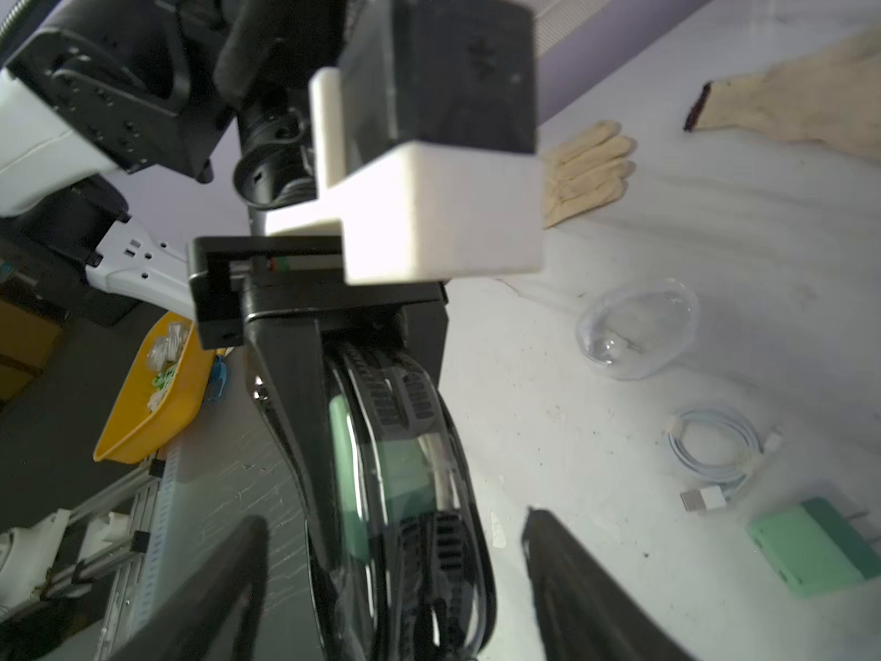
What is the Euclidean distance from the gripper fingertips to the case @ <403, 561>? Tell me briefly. Estimated at 17 millimetres.
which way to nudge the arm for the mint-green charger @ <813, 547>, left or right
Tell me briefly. Right, that's it.
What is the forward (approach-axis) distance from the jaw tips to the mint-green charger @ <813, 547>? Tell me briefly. About 85 millimetres.
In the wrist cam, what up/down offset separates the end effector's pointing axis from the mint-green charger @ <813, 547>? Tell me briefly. It's 128 millimetres down.
